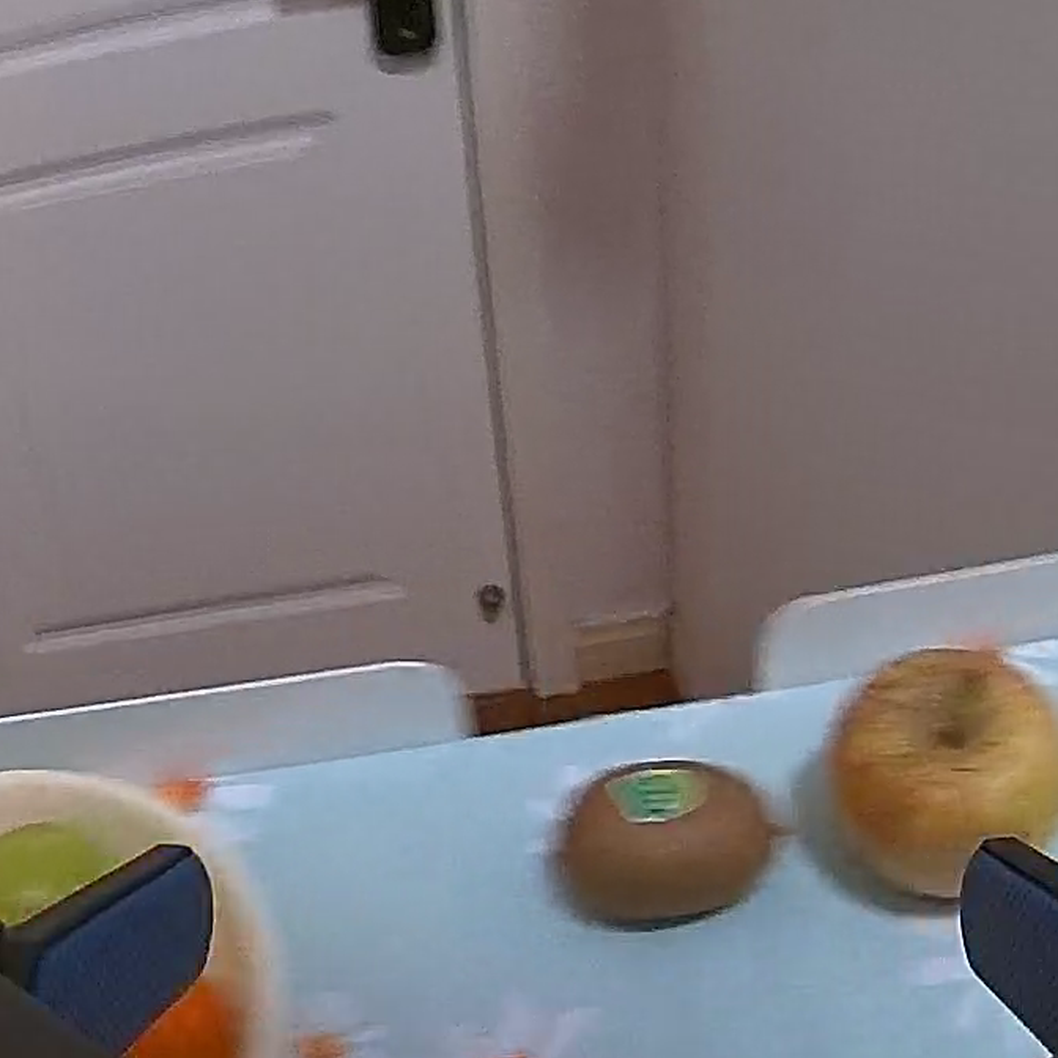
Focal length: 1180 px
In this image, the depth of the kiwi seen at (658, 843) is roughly 0.319 meters.
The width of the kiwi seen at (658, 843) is 0.044 meters.
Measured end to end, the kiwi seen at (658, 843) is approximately 0.064 meters.
